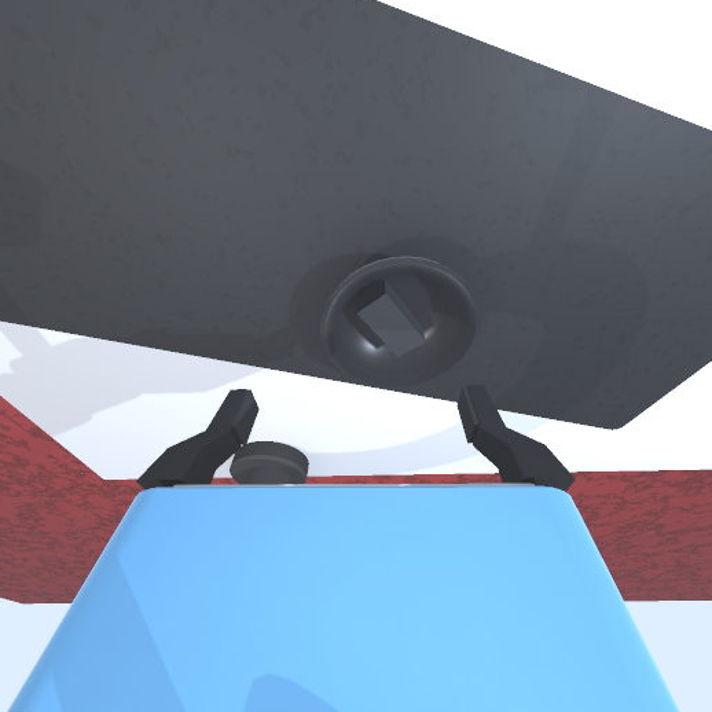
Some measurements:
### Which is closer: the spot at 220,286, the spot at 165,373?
spot at 220,286

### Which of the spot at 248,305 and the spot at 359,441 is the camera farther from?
spot at 359,441

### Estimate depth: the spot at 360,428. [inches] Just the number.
12.8

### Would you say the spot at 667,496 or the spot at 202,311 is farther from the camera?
spot at 667,496

